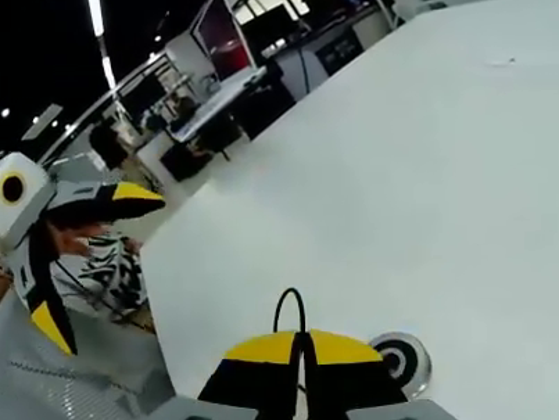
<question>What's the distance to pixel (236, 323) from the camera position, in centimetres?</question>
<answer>I'd estimate 25.4 cm.</answer>
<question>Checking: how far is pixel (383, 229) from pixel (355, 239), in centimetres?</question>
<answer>About 2.6 cm apart.</answer>
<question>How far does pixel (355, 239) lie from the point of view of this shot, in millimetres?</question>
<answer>Somewhere near 249 mm.</answer>
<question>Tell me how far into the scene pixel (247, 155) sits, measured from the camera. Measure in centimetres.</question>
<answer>58.6 cm from the camera.</answer>
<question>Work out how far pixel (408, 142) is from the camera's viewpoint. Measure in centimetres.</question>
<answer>That's 30.4 cm.</answer>
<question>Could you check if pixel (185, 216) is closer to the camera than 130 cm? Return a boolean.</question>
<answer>True</answer>
